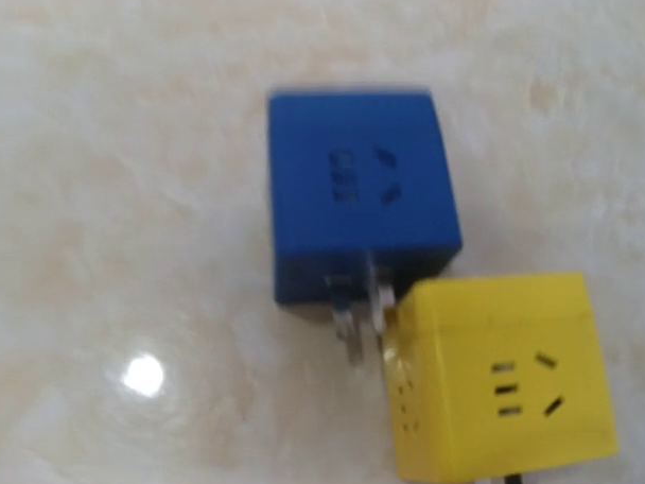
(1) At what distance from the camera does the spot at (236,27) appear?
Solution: Around 26.0 cm
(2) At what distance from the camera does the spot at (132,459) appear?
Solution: Around 18.5 cm
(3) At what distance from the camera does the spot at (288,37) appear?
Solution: Around 26.0 cm
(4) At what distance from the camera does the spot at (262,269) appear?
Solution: Around 21.6 cm
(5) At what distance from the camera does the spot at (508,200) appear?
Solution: Around 23.8 cm
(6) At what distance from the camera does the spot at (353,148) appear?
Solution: Around 17.0 cm
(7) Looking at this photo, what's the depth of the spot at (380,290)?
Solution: Around 17.9 cm
